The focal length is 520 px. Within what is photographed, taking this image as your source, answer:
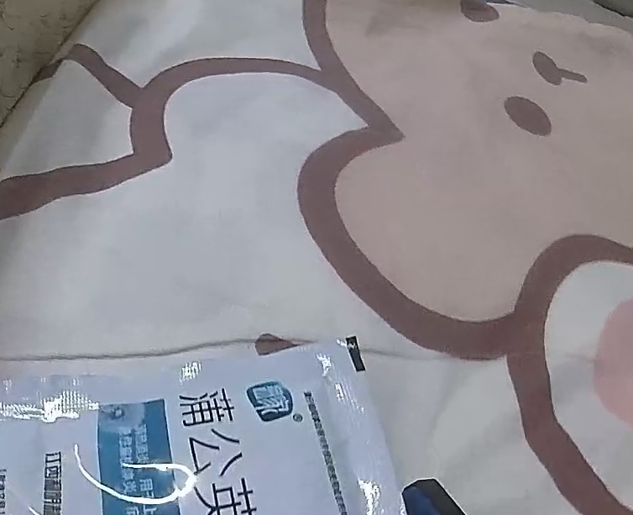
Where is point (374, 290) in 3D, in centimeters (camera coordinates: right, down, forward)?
(1.5, 0.8, 13.6)

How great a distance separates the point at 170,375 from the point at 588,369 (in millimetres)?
114

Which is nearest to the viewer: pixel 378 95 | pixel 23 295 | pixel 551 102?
pixel 23 295

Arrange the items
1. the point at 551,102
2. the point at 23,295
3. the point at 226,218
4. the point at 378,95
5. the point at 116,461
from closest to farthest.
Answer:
the point at 116,461 → the point at 23,295 → the point at 226,218 → the point at 378,95 → the point at 551,102

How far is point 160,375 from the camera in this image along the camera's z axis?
0.11 m

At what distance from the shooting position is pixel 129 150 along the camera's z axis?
0.510ft

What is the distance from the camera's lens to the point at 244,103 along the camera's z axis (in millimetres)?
183

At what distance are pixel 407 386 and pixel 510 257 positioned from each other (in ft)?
0.20

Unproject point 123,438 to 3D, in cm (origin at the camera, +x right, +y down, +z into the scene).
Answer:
(-3.8, 3.6, 9.4)

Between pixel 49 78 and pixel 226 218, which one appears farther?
pixel 49 78

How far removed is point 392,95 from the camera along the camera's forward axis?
207mm

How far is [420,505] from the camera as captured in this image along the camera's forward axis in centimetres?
9.4

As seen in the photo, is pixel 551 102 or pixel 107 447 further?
pixel 551 102

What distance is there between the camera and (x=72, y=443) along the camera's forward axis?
9.1 cm

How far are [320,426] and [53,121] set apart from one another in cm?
12.8

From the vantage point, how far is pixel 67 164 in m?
0.14

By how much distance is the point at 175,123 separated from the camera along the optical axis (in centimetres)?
16.9

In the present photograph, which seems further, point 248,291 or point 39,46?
point 39,46

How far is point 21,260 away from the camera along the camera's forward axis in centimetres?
11.9

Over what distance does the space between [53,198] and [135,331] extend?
5.2 cm

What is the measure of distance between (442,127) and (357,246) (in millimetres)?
82

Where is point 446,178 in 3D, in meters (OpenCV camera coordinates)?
(0.046, -0.028, 0.175)

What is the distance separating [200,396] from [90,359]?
2.7cm
